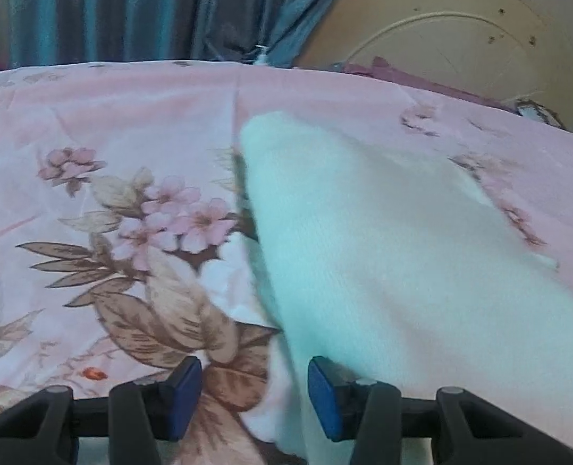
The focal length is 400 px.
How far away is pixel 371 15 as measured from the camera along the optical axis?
1459 mm

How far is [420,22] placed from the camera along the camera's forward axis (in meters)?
1.503

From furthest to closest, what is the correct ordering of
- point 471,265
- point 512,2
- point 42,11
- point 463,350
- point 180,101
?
point 512,2 → point 42,11 → point 180,101 → point 471,265 → point 463,350

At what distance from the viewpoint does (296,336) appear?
0.175m

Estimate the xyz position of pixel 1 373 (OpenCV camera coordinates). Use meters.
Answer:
(-0.132, 0.063, 0.140)

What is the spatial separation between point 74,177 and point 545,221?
47.0 cm

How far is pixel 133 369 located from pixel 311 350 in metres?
0.082

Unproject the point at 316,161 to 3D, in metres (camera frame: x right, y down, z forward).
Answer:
(0.019, -0.045, 0.249)

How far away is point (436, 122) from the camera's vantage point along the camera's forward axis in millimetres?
509

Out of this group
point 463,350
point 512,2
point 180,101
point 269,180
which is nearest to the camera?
point 463,350

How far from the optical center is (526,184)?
44.5cm

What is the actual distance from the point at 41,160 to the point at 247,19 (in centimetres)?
136.4

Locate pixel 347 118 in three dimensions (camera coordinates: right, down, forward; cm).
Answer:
(7.1, -13.3, 44.4)

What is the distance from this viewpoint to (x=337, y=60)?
1.568 metres

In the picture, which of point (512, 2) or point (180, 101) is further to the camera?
point (512, 2)

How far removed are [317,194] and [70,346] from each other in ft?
0.501

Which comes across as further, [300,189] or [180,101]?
[180,101]

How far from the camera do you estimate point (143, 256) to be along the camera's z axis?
219 mm

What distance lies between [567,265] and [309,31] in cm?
136.7

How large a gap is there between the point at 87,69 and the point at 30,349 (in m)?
0.387

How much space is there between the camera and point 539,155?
546mm

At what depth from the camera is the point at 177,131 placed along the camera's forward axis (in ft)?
1.115

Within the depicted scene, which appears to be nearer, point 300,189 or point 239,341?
point 239,341
